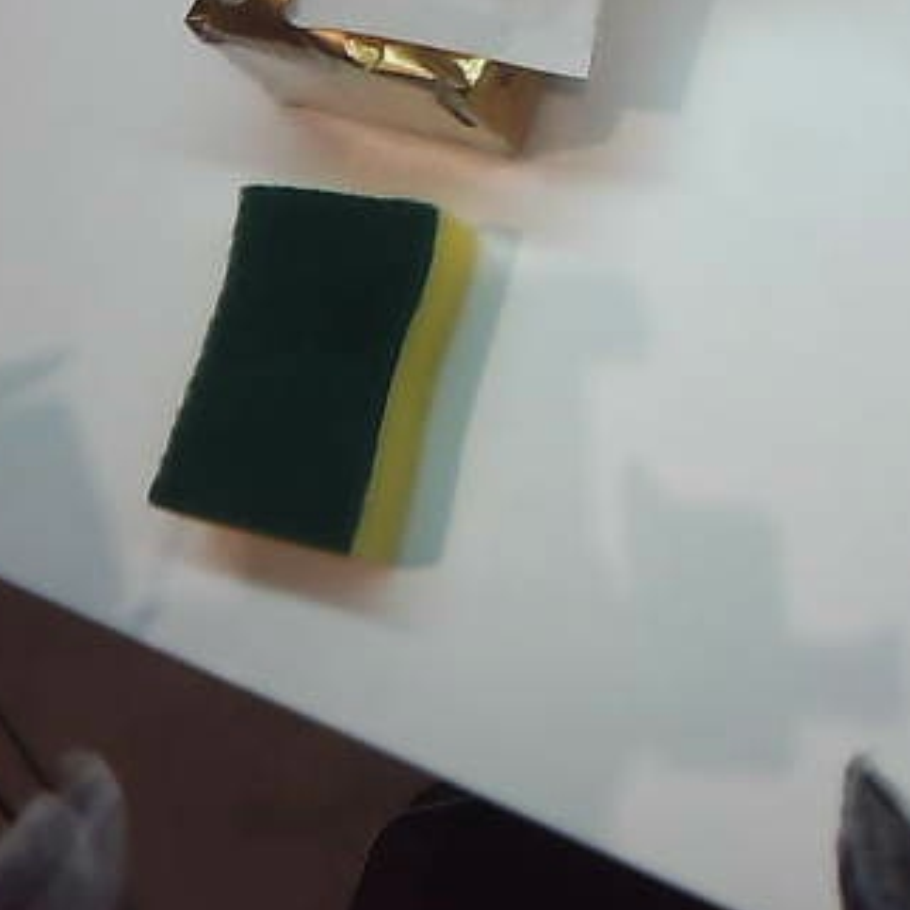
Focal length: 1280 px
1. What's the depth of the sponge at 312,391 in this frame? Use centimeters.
36.8 centimeters.
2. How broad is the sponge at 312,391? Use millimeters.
Probably around 71 millimeters.
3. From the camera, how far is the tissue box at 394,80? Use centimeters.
It's roughly 35.9 centimeters from the lens.
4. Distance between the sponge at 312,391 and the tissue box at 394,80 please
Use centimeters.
That's roughly 9.2 centimeters.
